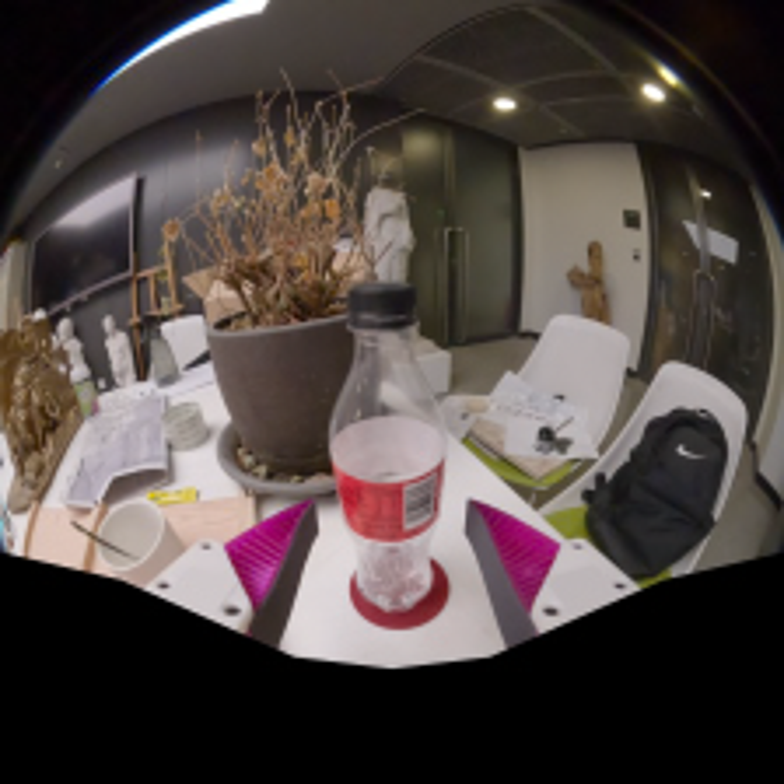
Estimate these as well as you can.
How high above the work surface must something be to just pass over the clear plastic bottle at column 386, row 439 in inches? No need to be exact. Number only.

10

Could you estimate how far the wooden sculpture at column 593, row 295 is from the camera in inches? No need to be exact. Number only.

97

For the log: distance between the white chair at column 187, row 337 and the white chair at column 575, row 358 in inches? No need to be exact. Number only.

71

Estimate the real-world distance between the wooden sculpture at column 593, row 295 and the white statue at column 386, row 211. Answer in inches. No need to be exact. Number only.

86

